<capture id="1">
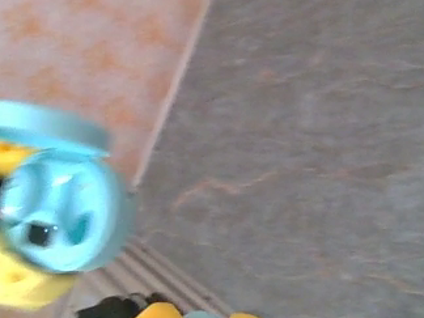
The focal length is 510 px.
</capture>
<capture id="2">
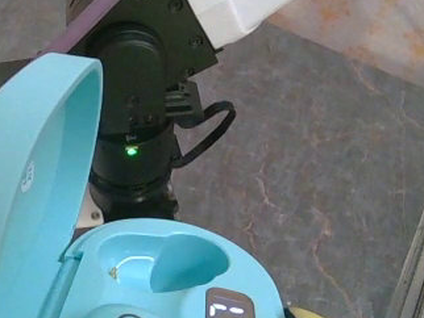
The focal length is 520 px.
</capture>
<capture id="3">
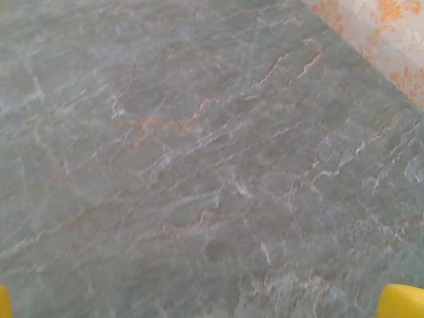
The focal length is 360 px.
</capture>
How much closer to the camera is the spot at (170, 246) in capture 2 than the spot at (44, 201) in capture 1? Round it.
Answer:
8 cm
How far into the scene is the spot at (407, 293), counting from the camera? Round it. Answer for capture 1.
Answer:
44 cm
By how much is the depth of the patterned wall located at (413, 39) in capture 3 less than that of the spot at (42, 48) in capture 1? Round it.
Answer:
38 cm
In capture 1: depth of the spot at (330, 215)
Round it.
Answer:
51 cm
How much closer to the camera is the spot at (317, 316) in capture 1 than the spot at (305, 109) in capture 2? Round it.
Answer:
17 cm
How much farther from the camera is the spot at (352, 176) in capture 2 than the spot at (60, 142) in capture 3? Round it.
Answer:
36 cm
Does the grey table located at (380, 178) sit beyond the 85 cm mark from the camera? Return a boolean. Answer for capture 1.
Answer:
False
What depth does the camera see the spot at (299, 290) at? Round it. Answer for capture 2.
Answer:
47 cm
